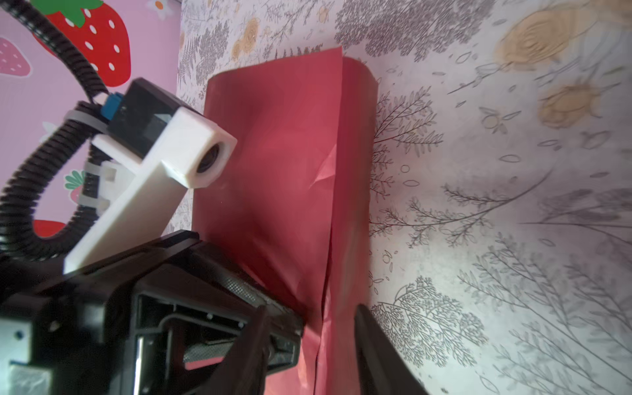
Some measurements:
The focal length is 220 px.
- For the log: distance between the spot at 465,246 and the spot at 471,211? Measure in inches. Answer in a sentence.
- The vector from the spot at 465,246 to the spot at 471,211 has a length of 0.8 inches.
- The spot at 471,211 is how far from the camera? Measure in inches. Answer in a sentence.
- From the viewpoint of this photo, the spot at 471,211 is 5.4 inches away.
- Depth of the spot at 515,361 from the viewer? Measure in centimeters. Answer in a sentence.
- Measured from the camera, the spot at 515,361 is 12.2 centimeters away.
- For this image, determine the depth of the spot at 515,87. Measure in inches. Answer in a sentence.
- From where the picture was taken, the spot at 515,87 is about 5.0 inches away.
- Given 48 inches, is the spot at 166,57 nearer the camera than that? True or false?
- true
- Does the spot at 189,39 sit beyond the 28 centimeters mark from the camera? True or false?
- true
